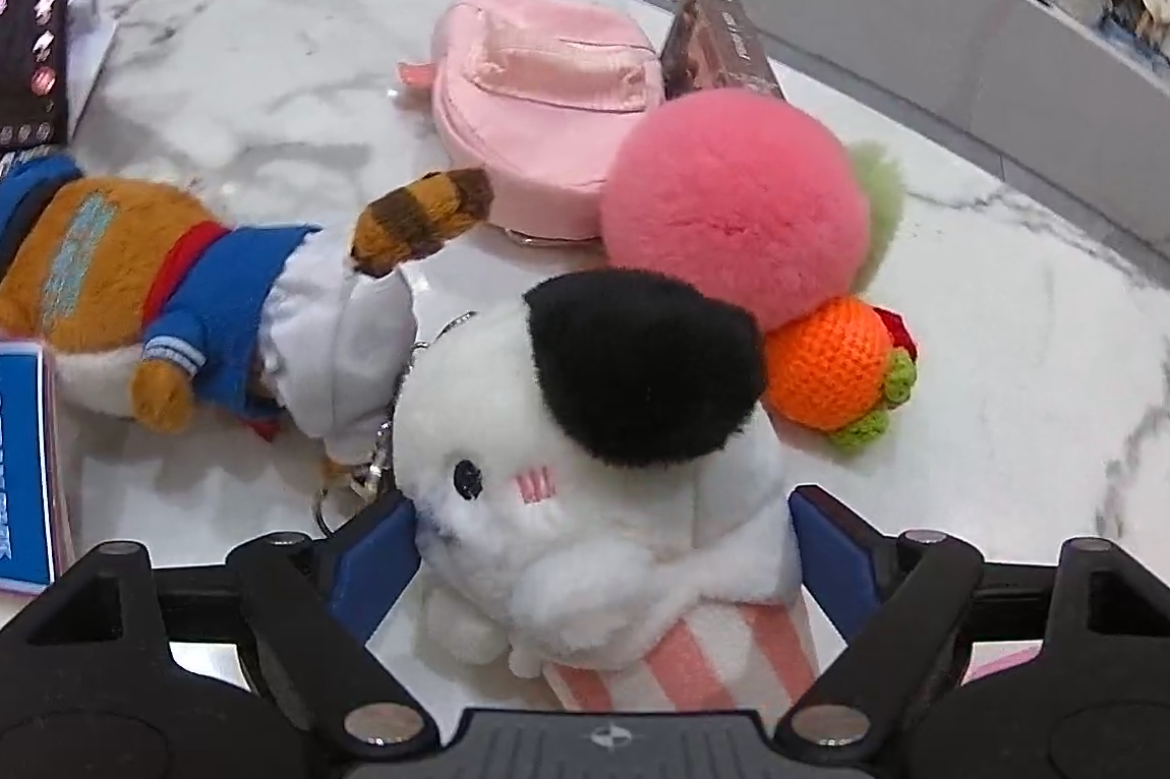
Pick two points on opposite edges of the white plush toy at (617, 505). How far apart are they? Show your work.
Real size ≈ 6.2 cm
Endpoints: (418, 537), (784, 480)
Apparent size = √((784 − 418)² + (537 − 480)²) = 370 px
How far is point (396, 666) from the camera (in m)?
0.162
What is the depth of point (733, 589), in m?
0.116
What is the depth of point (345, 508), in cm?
18.5
